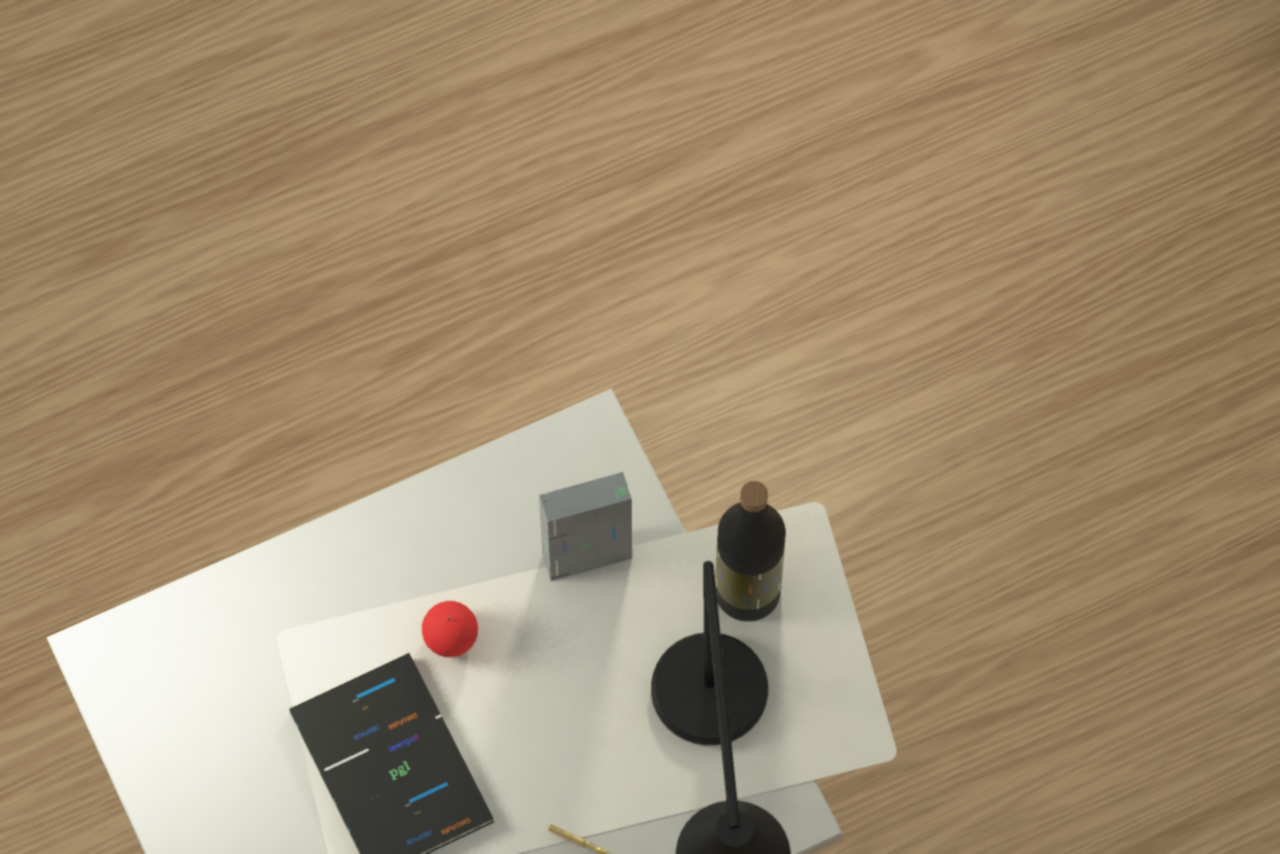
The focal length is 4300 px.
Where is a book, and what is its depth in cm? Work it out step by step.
Position in the image: (391, 762)
Edges: (330, 795), (451, 735)
Size in the image = √((451 − 330)² + (795 − 735)²) = 135 px
Real size ≈ 15.2 cm
Distance from the camera = focal length × real size ÷ size in the image = 4300 × 15.2 ÷ 135 = 484.1 cm
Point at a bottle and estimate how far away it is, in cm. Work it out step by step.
Position in the image: (750, 556)
Edges: (717, 549), (783, 553)
Size in the image = √((783 − 717)² + (553 − 549)²) = 66 px
Real size ≈ 7.3 cm
Distance from the camera = focal length × real size ÷ size in the image = 4300 × 7.3 ÷ 66 = 475.6 cm
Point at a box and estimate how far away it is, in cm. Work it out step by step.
Position in the image: (586, 526)
Edges: (541, 539), (631, 513)
Size in the image = √((631 − 541)² + (539 − 513)²) = 94 px
Real size ≈ 10.6 cm
Distance from the camera = focal length × real size ÷ size in the image = 4300 × 10.6 ÷ 94 = 484.9 cm
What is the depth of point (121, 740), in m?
4.877
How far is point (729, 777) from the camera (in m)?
4.541
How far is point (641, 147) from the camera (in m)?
6.035
